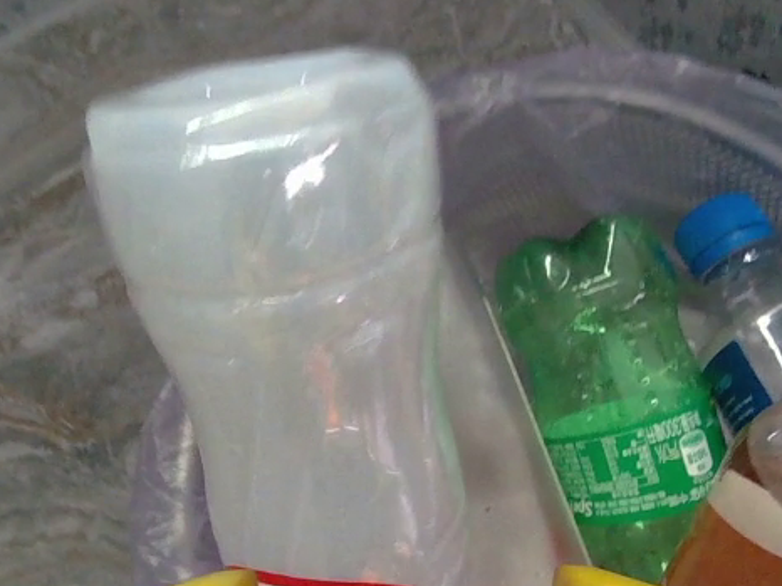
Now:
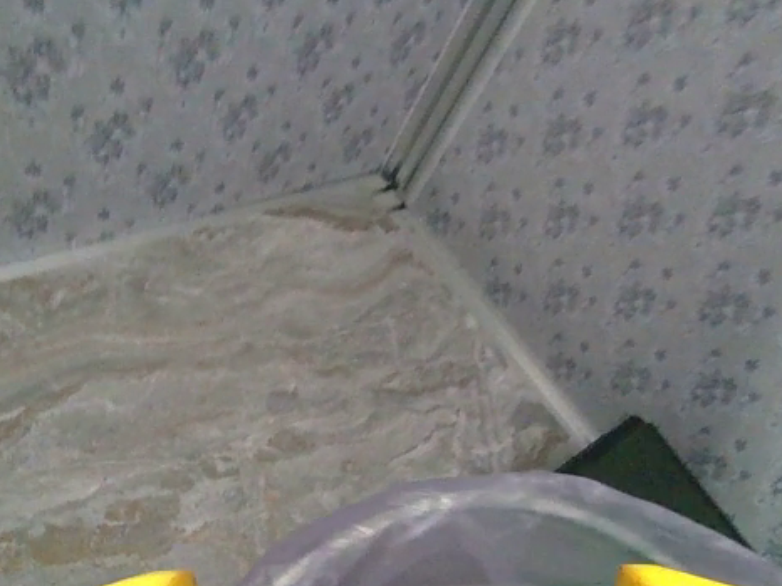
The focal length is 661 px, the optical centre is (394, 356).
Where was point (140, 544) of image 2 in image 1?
hidden
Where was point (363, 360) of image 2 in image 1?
[424, 57]
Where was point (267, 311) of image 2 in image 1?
[312, 19]
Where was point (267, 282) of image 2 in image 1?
out of view
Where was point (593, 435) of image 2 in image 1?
hidden
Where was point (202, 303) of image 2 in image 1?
[241, 21]
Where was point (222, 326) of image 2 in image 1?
[267, 44]
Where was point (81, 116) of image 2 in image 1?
out of view
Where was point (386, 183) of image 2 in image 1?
out of view
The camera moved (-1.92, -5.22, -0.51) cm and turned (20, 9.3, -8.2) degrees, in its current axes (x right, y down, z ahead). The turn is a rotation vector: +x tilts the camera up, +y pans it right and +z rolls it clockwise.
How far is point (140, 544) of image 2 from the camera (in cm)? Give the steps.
Match in image 1: hidden, so can't triangulate
Depth by eye ≈ 44.4 cm
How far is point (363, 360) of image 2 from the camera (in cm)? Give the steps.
Match in image 1: (424, 57)
Lens distortion: small
With the camera's turn undone = (424, 57) rotated by (-20, -9.3, 8.2) degrees = (341, 304)
Disparity in y = 304 - 360 = -56 px
Pixels from centre = 304 - 356 = -52 px
Depth = (focal length · move down - pixels from centre · move ahead) / disparity = (661 · (-5.22) - (-52) · (-0.51)) / (-56) = (-3450.42 - 26.52) / (-56) = -3476.94 / (-56) = 62.1 cm
